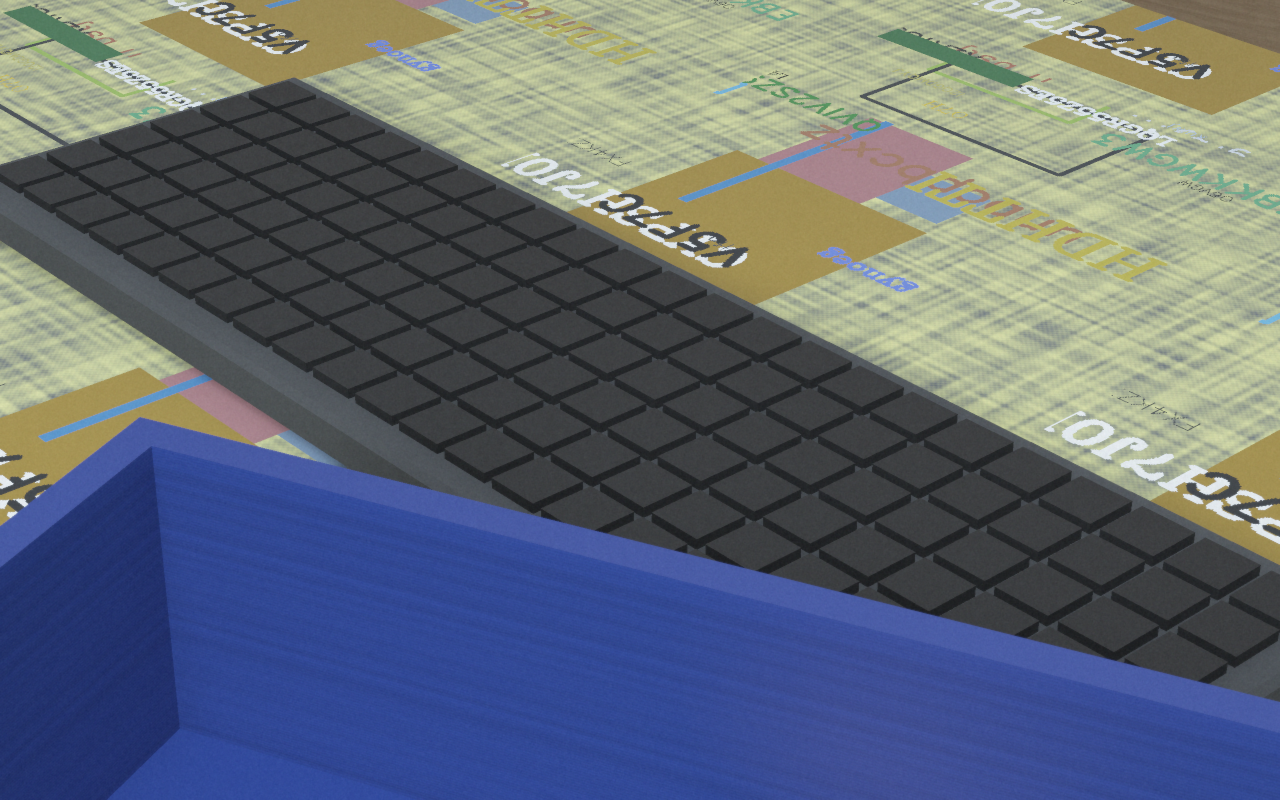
Range to the surface at (280, 555)? Use cm. Number only.
52.0
Looking at this photo, what's the depth of the surface at (1261, 266)? Use cm. Number only.
77.0
If I'm looking through this camera, how far away is the surface at (1150, 565)? Use cm. Number only.
59.7
Estimate how far from the lens the keyboard at (604, 383) is. Use cm. Number only.
66.7
Say whether the surface at (1106, 446) is located less than 90 cm from the camera that shot this. Return a boolean.
True
